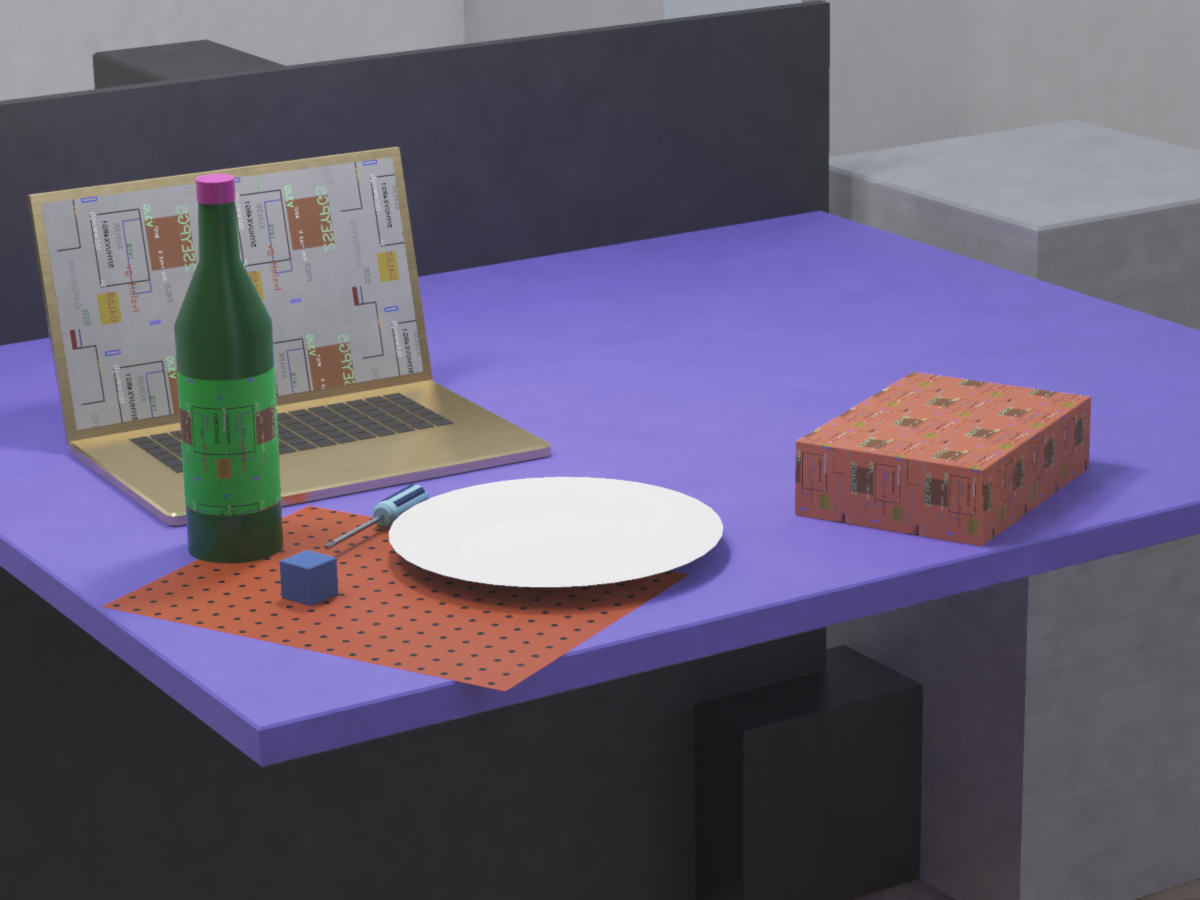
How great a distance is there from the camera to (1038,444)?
2.47 meters

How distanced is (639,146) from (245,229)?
0.73 meters

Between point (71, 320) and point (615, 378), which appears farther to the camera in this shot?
point (615, 378)

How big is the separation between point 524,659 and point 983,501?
1.389 ft

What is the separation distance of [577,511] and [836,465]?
8.46 inches

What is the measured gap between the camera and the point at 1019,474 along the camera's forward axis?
96.11 inches

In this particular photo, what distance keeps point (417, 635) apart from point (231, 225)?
35.9 cm

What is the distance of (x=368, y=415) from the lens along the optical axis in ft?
8.92

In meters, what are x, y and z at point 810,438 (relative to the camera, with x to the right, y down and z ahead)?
(0.171, -0.009, 2.460)

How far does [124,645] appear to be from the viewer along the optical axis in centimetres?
226.2

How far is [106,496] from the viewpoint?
8.375 ft

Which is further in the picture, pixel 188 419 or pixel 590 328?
pixel 590 328

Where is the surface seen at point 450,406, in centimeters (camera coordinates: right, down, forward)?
(-13.5, -3.9, 274.4)

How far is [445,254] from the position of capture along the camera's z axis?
3.26 m

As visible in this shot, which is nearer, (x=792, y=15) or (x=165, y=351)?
(x=165, y=351)

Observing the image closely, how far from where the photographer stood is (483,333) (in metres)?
3.02

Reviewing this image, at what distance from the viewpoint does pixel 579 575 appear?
233.5 cm
